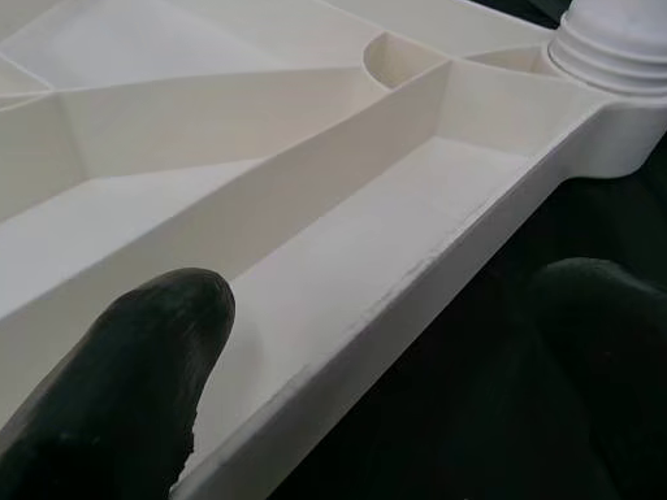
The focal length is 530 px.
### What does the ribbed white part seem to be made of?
It seems to be made of molded plastic.

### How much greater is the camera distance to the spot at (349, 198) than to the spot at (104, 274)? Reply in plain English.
Roughly 2.5in.

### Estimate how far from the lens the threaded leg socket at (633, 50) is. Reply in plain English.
It's about 6.9in away.

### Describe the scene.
A large off-white part with raised ribs and shallow recesses fills much of the view, with a ridged, round white piece at its top right corner. Two dark, rounded gripper fingertips reach in from the lower left and the right. Everything is set against a dark, nearly black background.

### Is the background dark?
Yes, it's very dark.

